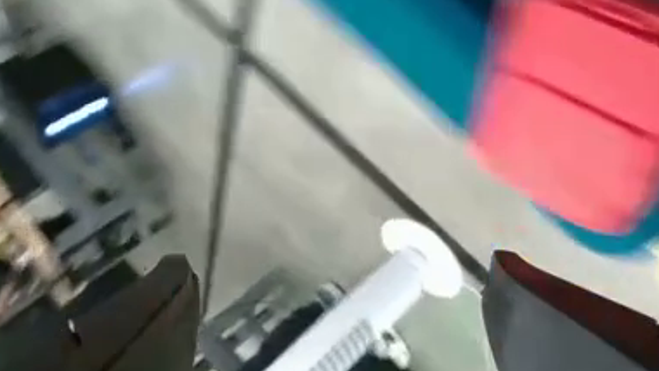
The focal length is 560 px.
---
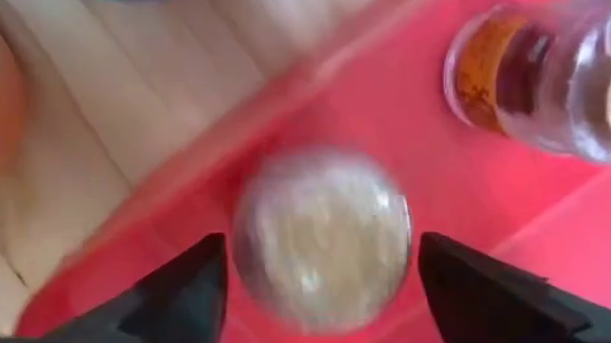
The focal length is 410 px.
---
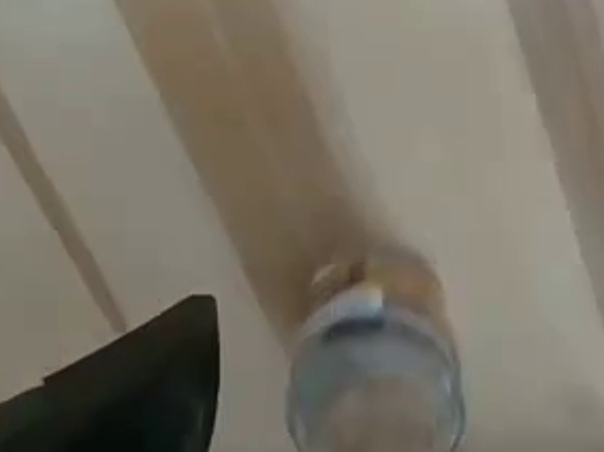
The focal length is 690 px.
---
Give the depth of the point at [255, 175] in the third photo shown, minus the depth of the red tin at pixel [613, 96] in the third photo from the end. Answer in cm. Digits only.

3.3

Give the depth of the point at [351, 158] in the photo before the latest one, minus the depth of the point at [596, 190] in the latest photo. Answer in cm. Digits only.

-7.3

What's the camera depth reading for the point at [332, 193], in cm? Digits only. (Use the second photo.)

9.0

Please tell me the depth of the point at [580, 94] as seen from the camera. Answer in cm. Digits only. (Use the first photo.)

15.0

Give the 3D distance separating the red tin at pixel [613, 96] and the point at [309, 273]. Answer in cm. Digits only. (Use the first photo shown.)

239.1

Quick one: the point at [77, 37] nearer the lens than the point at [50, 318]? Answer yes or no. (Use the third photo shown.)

yes

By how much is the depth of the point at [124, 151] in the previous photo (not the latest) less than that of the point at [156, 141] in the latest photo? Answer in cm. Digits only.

5.5

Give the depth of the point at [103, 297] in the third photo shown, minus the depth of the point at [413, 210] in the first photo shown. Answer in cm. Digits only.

-149.9

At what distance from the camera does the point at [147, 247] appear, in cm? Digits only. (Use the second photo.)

13.2

